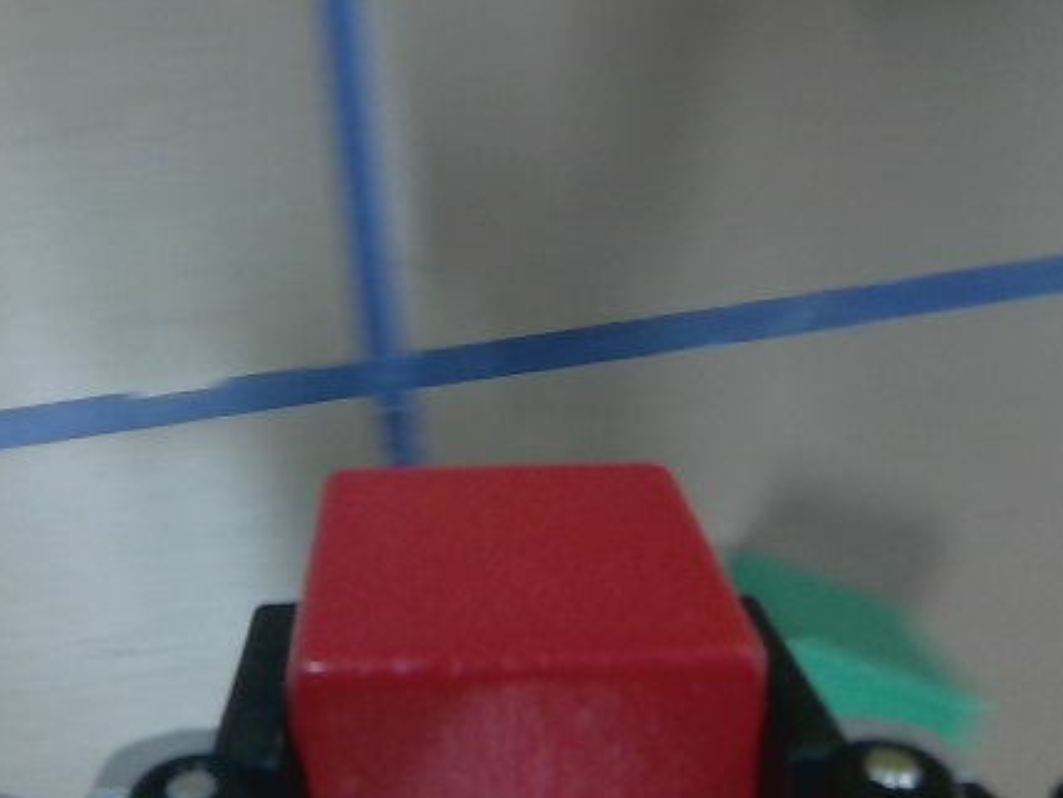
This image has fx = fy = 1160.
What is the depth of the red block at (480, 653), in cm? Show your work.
Real span: about 4.8 cm
Edge pixels: (293, 653), (761, 653)
Span in pixels = 761 - 293 = 468 px
Distance from the camera = focal length * real span / span in pixels = 1160 * 4.8 / 468 = 11.9 cm
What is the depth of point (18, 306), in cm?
29.9
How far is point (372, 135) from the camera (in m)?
0.291
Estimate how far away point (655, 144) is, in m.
0.293
